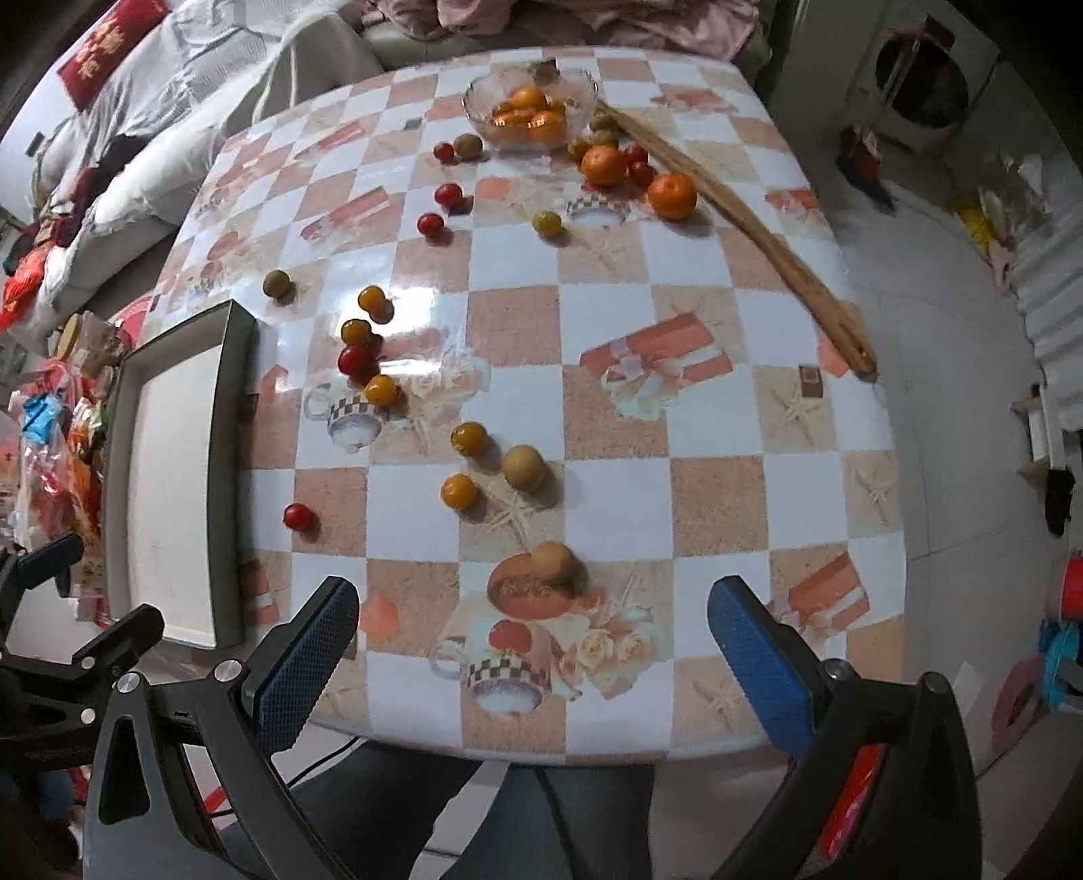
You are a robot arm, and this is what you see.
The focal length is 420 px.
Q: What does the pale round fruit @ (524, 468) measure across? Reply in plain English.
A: Something like 0.024 metres.
